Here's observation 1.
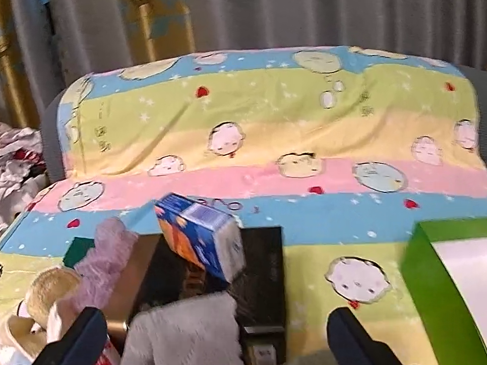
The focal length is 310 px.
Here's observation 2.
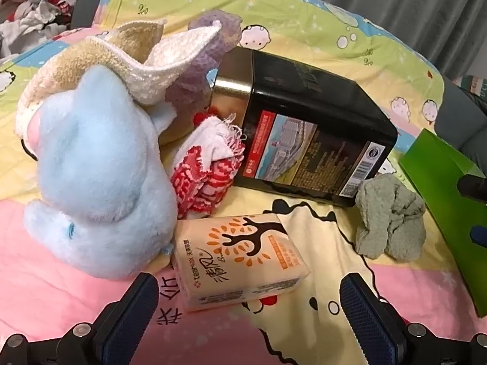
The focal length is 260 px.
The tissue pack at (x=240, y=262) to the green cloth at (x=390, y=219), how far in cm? Approx. 14.7 centimetres.
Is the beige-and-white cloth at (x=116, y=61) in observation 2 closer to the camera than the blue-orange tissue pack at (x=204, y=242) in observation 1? Yes.
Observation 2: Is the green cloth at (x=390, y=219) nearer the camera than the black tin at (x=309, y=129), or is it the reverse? The black tin.
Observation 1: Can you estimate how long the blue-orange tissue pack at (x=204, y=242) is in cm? Approx. 8.3 centimetres.
